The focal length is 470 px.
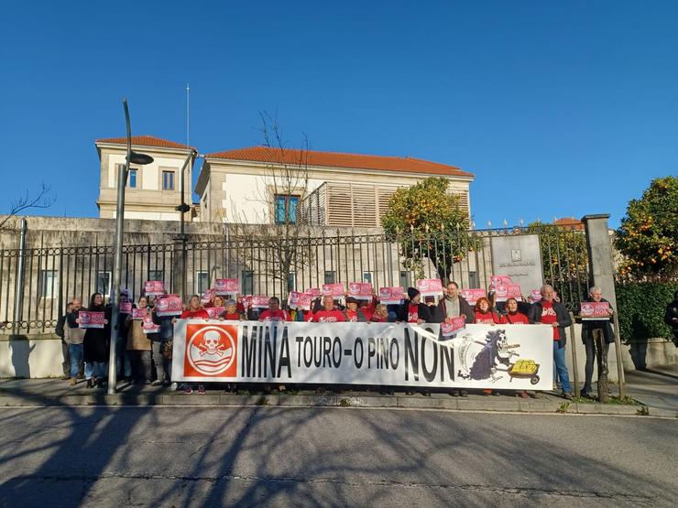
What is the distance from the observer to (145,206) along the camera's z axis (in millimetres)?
38750

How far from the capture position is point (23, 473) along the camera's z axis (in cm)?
456

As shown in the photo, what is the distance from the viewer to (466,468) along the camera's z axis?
186 inches

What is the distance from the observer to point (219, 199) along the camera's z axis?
30531mm

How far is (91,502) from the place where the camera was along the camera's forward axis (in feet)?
12.7

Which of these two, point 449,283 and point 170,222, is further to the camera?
point 170,222

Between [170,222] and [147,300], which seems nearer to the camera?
[147,300]

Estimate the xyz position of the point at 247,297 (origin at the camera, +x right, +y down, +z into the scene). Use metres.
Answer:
(-2.11, 1.02, 11.01)

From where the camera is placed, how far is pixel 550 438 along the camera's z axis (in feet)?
19.3

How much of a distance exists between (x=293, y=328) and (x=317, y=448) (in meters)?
3.10

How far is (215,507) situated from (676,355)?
12827 mm

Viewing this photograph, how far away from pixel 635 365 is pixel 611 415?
5.44 m

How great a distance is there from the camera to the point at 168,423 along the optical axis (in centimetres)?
652

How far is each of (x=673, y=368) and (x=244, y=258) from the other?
11226 millimetres

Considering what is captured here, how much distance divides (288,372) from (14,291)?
8133 millimetres

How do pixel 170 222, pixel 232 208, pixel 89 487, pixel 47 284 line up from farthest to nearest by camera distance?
1. pixel 232 208
2. pixel 170 222
3. pixel 47 284
4. pixel 89 487

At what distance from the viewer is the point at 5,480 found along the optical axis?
4.38 m

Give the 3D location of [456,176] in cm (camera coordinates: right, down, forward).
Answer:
(872, -577, 3516)

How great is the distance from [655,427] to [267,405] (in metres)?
5.64

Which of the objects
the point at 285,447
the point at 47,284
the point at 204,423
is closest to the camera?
the point at 285,447

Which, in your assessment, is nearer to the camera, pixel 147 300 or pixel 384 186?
pixel 147 300

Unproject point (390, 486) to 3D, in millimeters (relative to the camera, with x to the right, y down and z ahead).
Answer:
(461, 2073, 4230)

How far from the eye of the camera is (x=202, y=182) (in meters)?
35.3
